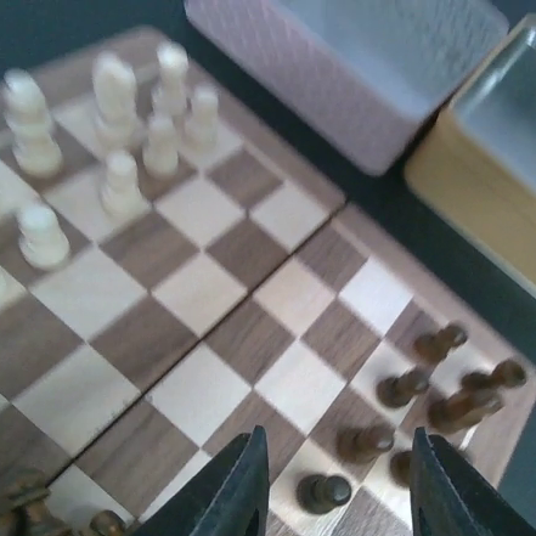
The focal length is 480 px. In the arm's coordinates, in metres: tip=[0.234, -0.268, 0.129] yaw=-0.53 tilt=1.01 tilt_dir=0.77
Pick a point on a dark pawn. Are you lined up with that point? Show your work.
Dark pawn: at (398, 391)
Spot straight below the gripper: (239, 503)
Offset right in the picture ≈ 0.059 m
Offset up in the picture ≈ 0.045 m
Picture right, in the arm's axes = (cos(yaw), sin(yaw)) = (cos(-0.53), sin(-0.53)) = (0.863, -0.506)
Picture up, in the arm's axes = (-sin(yaw), cos(yaw)) = (0.506, 0.863)
Move = offset right × picture right + offset up × picture up = 0.059 × (0.863, -0.506) + 0.045 × (0.506, 0.863) = (0.074, 0.009) m
Target = tip + move = (0.234, -0.268) + (0.074, 0.009) = (0.308, -0.259) m
Distance to move = √(0.074² + 0.009²) = 0.075 m
Lined up (within 0.02 m)? 0.075 ≥ 0.02, so no
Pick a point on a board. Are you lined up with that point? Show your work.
Board: at (46, 365)
Spot straight below the gripper: (239, 503)
Offset right in the picture ≈ -0.074 m
Offset up in the picture ≈ 0.041 m
Picture right, in the arm's axes = (cos(yaw), sin(yaw)) = (cos(-0.53), sin(-0.53)) = (0.863, -0.506)
Picture up, in the arm's axes = (-sin(yaw), cos(yaw)) = (0.506, 0.863)
Move = offset right × picture right + offset up × picture up = -0.074 × (0.863, -0.506) + 0.041 × (0.506, 0.863) = (-0.043, 0.073) m
Target = tip + move = (0.234, -0.268) + (-0.043, 0.073) = (0.191, -0.195) m
Distance to move = √((-0.043)² + 0.073²) = 0.085 m
Lined up (within 0.02 m)? 0.085 ≥ 0.02, so no
